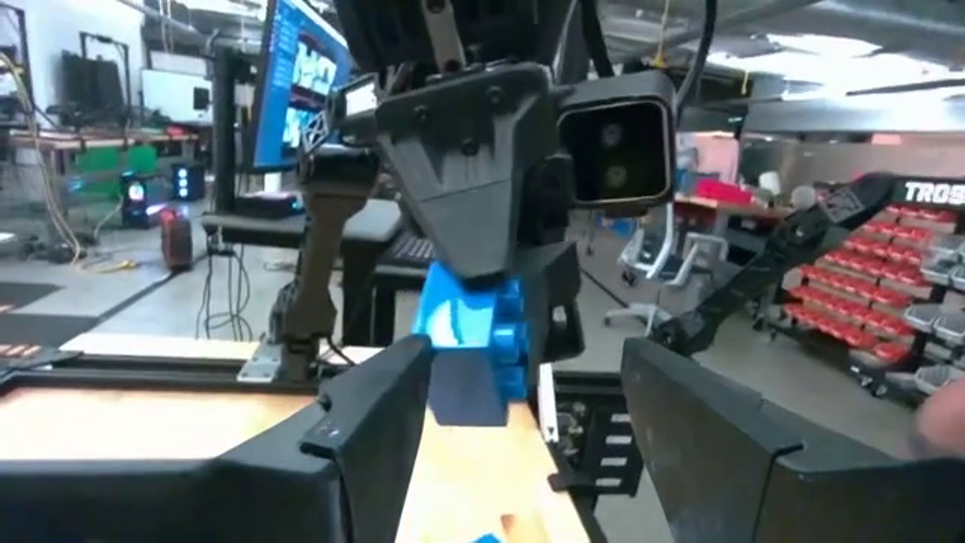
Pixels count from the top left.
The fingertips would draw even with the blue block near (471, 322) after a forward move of 12 millimetres.
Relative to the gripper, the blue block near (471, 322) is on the left.
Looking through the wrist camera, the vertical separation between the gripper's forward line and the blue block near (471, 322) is 4 millimetres up.
